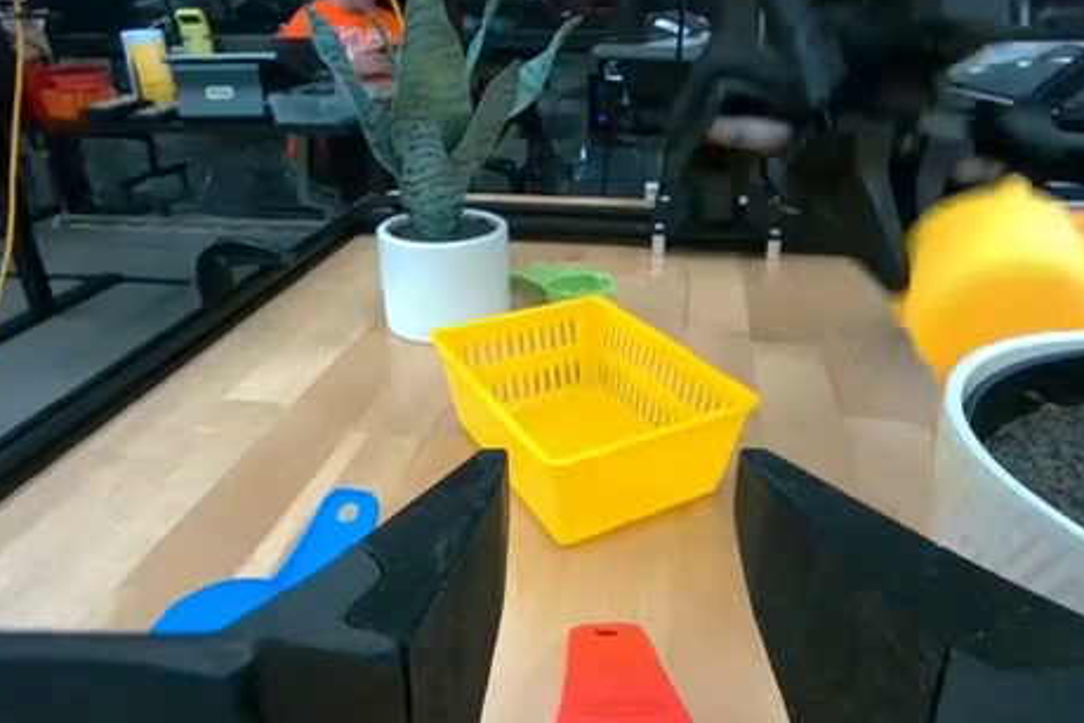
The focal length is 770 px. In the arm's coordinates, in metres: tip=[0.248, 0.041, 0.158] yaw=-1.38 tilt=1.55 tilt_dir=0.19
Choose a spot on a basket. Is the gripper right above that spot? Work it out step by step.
Basket: pixel (590, 394)
Spot straight below the gripper: below the image
Error right in the image ~ 0.016 m
Error up in the image ~ 0.333 m
Image right, in the arm's axes = (cos(yaw), sin(yaw)) = (cos(-1.38), sin(-1.38)) = (0.190, -0.982)
Image up, in the arm's axes = (-sin(yaw), cos(yaw)) = (0.982, 0.190)
Move = error right * image right + error up * image up = 0.016 * (0.190, -0.982) + 0.333 * (0.982, 0.190) = (0.330, 0.048) m
New position = tip + move = (0.248, 0.041) + (0.330, 0.048) = (0.578, 0.089) m
Distance to move = sqrt(0.330**2 + 0.048**2) = 0.333 m
Lined up (within 0.02 m)? 0.333 >= 0.02, so no
